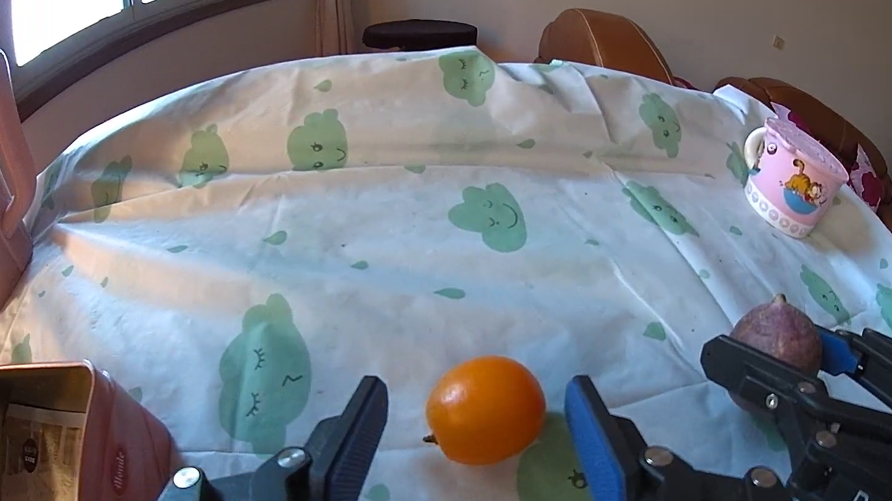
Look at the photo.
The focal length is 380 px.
If the pink mug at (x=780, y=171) swapped spots with whatever lies at the centre of the frame, would the pink mug head left or right? left
With one ping from a sonar on the camera, would it pick up the echo off the big orange at (x=485, y=410) before the one off the pink mug? yes
Counting pixel columns from the left edge, does the pink mug sit in a higher-numbered column than the big orange at (x=485, y=410)? yes
